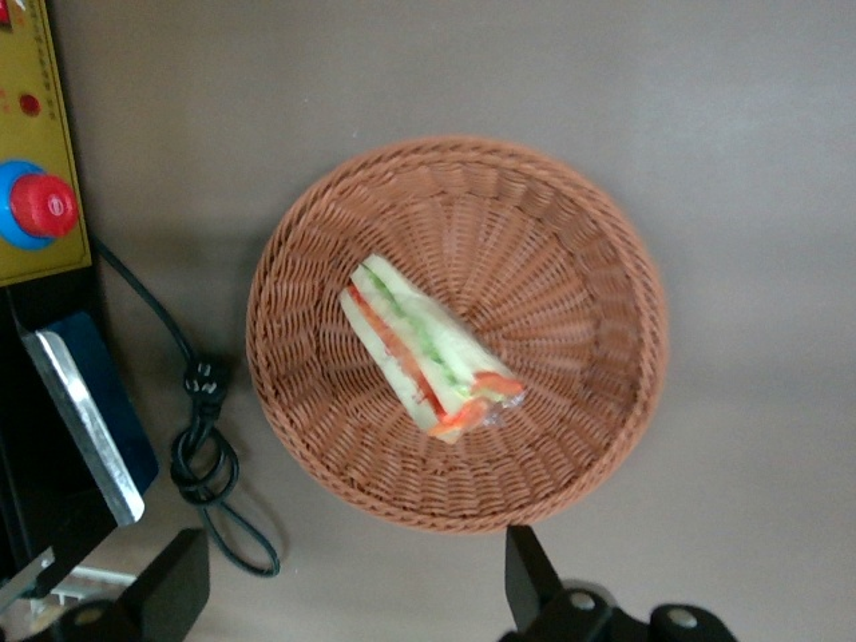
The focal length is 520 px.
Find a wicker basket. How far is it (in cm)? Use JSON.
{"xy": [589, 254], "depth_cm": 36.1}
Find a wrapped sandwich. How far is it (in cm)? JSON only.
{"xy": [428, 351], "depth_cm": 31.6}
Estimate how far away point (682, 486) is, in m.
0.431
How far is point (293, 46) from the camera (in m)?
0.365
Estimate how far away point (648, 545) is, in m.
0.450
